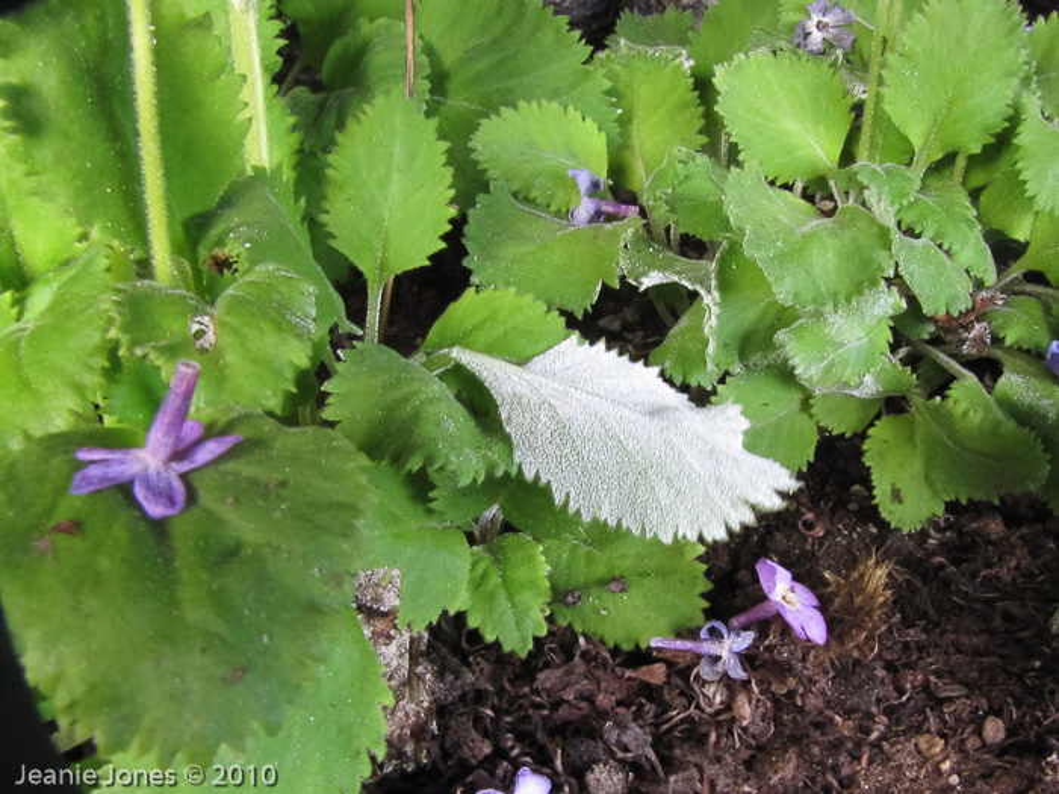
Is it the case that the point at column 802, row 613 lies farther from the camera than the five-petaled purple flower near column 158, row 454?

Yes.

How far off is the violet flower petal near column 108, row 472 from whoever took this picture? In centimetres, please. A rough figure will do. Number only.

12

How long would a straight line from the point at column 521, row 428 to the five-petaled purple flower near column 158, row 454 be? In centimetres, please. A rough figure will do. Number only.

4

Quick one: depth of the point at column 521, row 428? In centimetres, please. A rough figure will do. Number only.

14

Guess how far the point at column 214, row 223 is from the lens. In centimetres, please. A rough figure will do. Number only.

14

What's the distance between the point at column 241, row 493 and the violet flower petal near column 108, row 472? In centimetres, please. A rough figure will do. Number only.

1

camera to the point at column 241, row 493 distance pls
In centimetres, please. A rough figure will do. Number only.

12

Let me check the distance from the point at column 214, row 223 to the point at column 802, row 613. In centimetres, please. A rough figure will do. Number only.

8

